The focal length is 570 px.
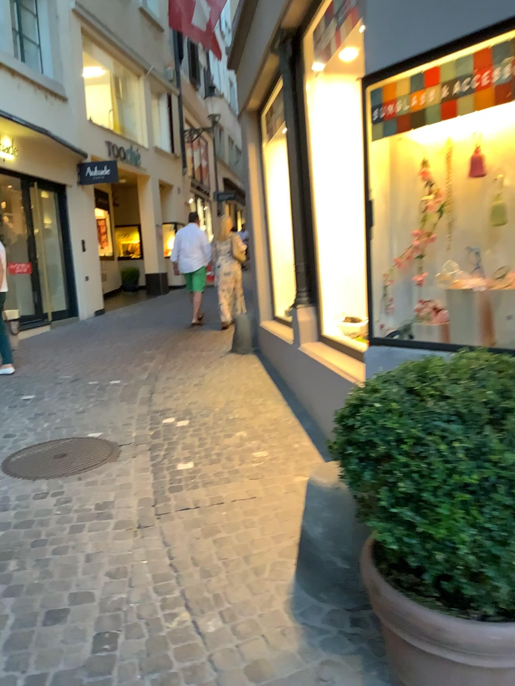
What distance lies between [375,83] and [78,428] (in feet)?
10.5

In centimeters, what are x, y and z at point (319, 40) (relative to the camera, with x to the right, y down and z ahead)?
(43, -201, 387)

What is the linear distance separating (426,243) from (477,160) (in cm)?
34

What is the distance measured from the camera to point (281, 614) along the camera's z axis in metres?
2.04

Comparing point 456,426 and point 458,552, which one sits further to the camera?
point 456,426

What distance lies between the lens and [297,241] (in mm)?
4414

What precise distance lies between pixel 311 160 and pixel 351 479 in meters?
3.34

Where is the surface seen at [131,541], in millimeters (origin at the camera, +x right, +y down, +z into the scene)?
(-572, 944, 2611)

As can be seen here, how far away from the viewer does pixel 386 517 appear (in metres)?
1.24

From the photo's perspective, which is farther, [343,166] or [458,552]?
[343,166]

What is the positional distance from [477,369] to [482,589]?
20.6 inches

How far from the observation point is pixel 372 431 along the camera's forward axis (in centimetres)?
134

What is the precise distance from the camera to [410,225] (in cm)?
215

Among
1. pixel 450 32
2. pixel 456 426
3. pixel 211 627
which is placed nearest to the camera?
pixel 456 426

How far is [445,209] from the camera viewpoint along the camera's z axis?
2.02 metres

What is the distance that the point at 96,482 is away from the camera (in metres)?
3.28

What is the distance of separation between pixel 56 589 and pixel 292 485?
1.31 metres

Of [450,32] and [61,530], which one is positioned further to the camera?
[61,530]

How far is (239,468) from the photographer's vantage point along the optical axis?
337 centimetres

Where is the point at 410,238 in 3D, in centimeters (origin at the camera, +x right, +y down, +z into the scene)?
(58, -37, 215)

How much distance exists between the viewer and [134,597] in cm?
219

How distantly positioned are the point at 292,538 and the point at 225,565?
35 centimetres

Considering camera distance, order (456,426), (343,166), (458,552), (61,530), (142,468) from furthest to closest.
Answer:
(343,166) → (142,468) → (61,530) → (456,426) → (458,552)
